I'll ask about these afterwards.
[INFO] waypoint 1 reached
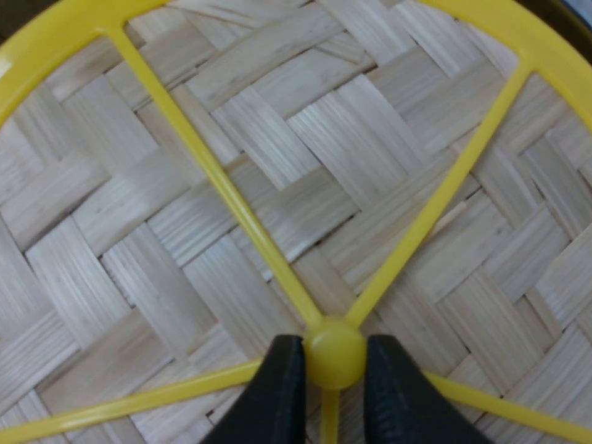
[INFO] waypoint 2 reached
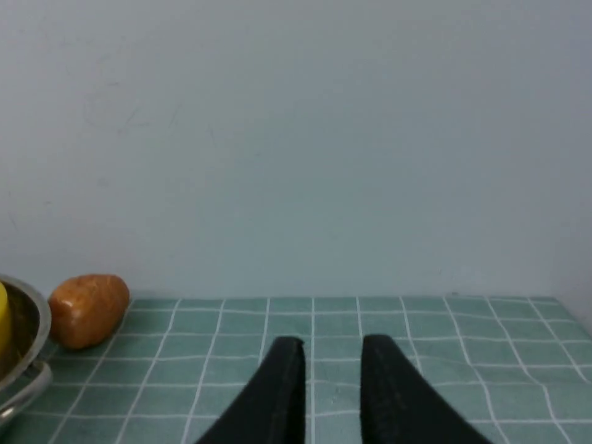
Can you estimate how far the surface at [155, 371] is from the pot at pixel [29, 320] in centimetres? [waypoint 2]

10.9 cm

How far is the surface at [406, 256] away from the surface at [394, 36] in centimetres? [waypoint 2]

22.2 cm

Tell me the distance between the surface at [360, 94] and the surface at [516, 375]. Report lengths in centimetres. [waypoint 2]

28.3 cm

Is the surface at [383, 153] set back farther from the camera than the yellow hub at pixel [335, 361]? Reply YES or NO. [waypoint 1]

YES

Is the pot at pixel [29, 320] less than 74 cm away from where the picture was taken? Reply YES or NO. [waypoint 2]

YES

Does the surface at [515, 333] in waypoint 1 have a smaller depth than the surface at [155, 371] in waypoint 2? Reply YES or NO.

YES

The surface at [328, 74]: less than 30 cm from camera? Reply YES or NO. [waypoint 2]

NO

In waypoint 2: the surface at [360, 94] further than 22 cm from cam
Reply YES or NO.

YES

